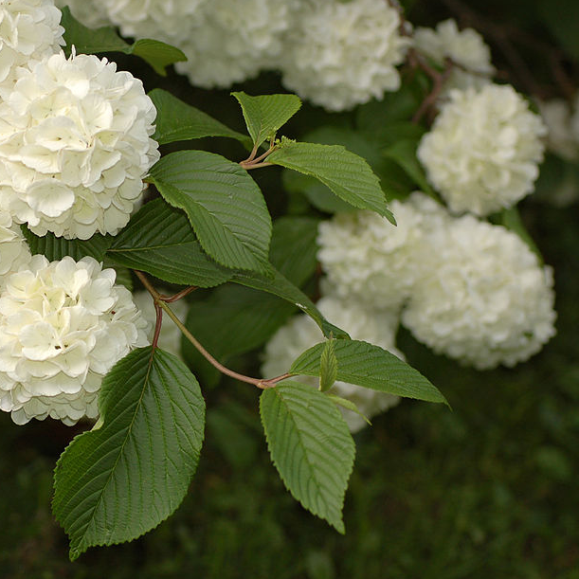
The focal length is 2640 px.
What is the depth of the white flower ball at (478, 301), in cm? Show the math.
Endpoints: (417, 282), (550, 339)
True span ≈ 6.3 cm
Span in the image = sqrt((550 - 417)^2 + (339 - 282)^2) = 145 px
Depth = focal length * true span / span in the image = 2640 * 6.3 / 145 = 114.7 cm
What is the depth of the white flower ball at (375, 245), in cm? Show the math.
Endpoints: (318, 226), (444, 225)
True span ≈ 5.5 cm
Span in the image = sqrt((444 - 318)^2 + (226 - 225)^2) = 126 px
Depth = focal length * true span / span in the image = 2640 * 5.5 / 126 = 115.2 cm
